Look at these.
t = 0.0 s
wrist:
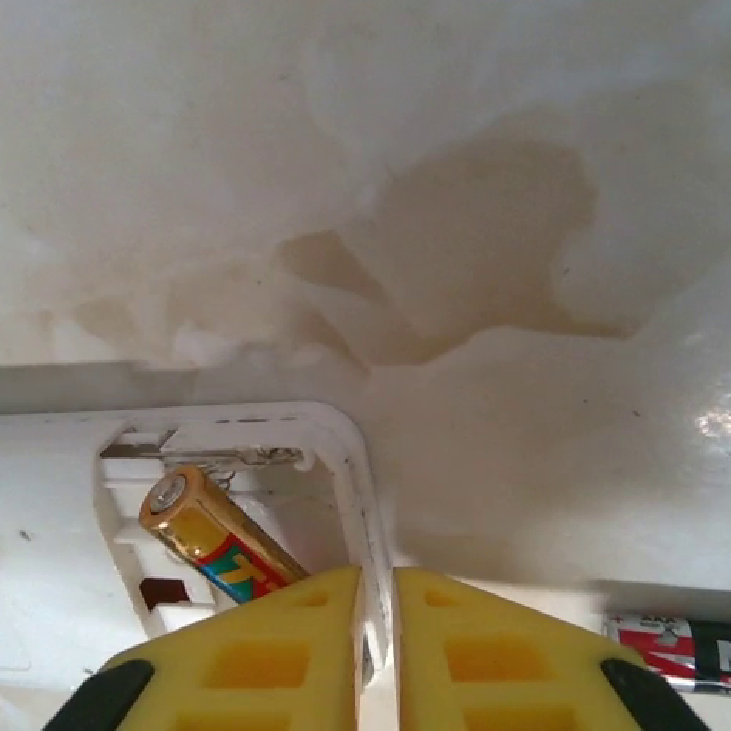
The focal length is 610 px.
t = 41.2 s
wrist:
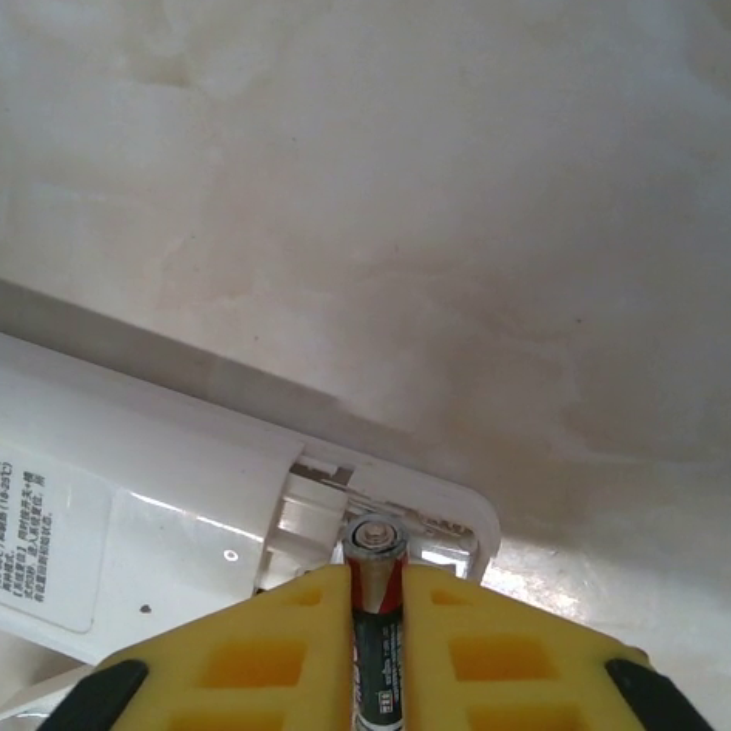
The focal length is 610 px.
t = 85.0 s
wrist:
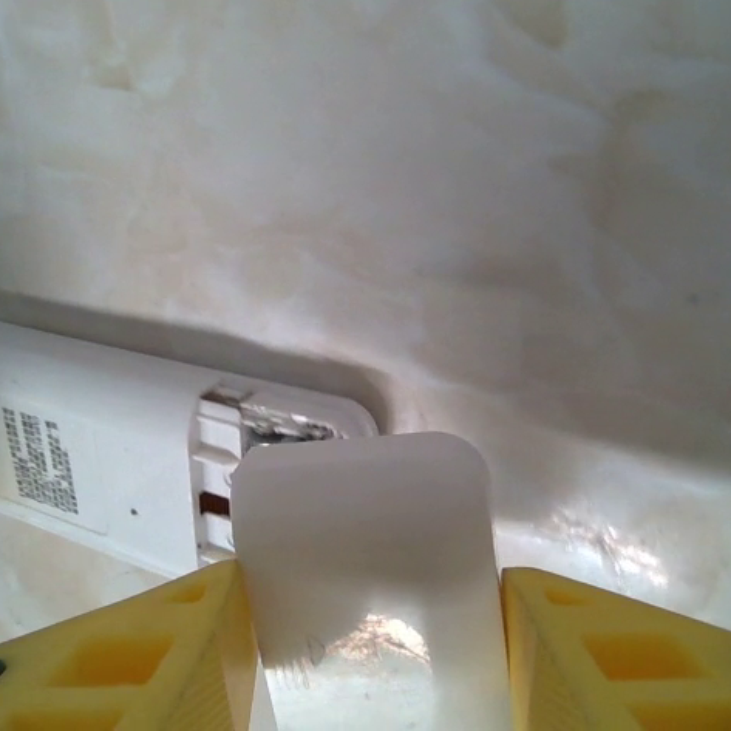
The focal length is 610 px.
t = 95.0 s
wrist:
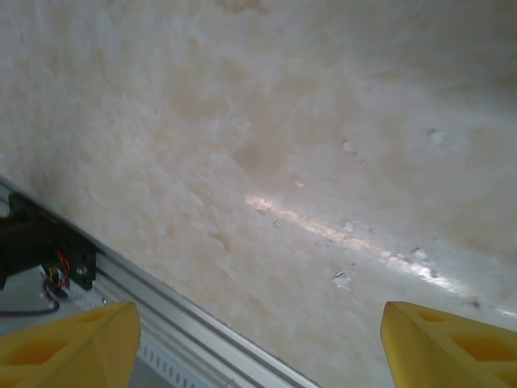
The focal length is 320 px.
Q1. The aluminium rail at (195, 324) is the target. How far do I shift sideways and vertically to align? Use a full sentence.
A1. You point straight at the aluminium rail at (195, 324) after moving 66 mm to the left and 188 mm down.

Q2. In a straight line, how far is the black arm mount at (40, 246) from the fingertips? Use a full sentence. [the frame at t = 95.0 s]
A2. The distance separating the black arm mount at (40, 246) from the fingertips is 424 mm.

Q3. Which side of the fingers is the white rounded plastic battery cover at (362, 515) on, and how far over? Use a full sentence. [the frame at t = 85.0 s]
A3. Seen from the wrist camera, the white rounded plastic battery cover at (362, 515) is offset from the fingertips by 2 mm to the left.

